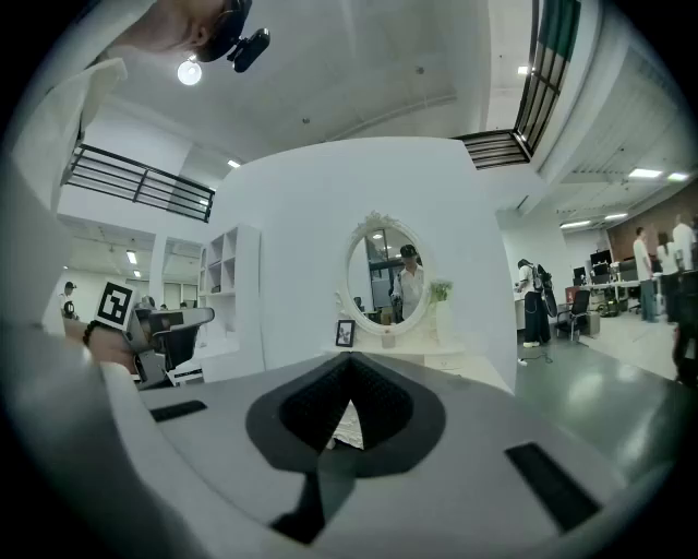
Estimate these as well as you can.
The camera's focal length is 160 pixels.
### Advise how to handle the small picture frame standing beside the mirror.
Grip its edges gently

### Estimate the distance from the camera to point (208, 192). Report lengths in m. Number only.
2.90

### Roughly how far is point (208, 192) from the free-standing partition wall @ (293, 240) in the actual scene (m)? Number only.
3.65

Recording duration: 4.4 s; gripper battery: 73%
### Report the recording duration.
4.4 s

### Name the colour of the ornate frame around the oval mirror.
White

### Depth estimate for the free-standing partition wall @ (293, 240), please. Report lengths in m. Number only.
1.33

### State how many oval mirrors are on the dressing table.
One

